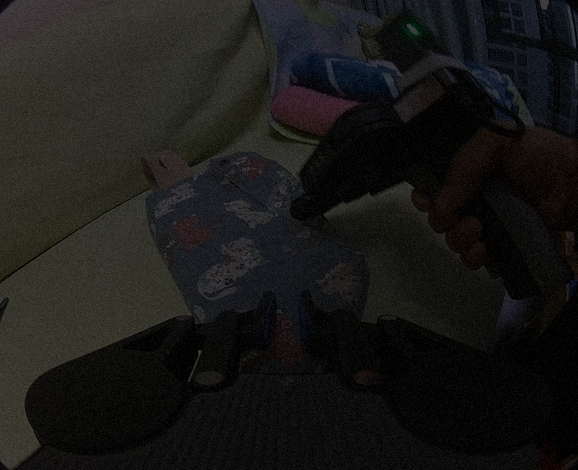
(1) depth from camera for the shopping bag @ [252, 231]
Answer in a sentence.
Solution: It's 8.7 inches away.
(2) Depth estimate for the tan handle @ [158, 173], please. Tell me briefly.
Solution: Approximately 12.9 inches.
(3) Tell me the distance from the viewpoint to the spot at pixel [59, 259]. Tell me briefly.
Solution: Somewhere near 12.2 inches.
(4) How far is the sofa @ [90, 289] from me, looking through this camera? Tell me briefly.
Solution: Around 9.4 inches.
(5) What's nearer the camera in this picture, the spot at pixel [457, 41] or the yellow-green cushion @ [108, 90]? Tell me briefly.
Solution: The yellow-green cushion @ [108, 90], by the look of it.
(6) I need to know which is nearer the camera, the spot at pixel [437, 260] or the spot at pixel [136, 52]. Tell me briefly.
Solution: Closer: the spot at pixel [437, 260]
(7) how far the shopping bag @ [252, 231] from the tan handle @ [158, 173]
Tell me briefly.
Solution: Around 7.8 inches.
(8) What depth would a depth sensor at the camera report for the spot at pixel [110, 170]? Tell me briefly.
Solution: About 15.8 inches from the camera.
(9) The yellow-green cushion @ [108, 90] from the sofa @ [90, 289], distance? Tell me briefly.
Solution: 13.8 inches or so.
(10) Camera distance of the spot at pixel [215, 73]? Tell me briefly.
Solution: About 18.8 inches from the camera.
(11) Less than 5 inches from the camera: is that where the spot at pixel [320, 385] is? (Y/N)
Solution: Y
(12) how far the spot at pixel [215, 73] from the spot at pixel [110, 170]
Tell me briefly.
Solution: Just about 11.3 inches.
